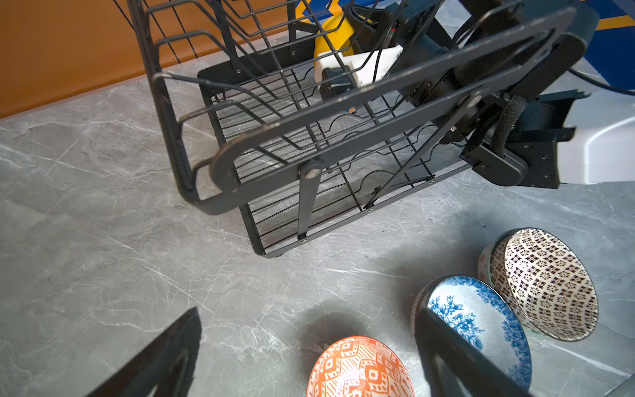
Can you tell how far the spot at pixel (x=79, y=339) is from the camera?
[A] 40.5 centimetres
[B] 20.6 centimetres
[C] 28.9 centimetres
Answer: C
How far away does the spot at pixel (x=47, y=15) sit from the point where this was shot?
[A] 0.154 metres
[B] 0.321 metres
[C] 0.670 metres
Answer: B
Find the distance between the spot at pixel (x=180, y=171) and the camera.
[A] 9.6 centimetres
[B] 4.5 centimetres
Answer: A
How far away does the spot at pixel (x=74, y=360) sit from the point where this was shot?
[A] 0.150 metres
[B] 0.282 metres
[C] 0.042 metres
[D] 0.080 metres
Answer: B
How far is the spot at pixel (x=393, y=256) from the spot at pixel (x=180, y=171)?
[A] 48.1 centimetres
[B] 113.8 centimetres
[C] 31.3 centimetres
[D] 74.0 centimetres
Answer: C
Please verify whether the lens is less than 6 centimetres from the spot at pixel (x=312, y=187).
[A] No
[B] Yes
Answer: A
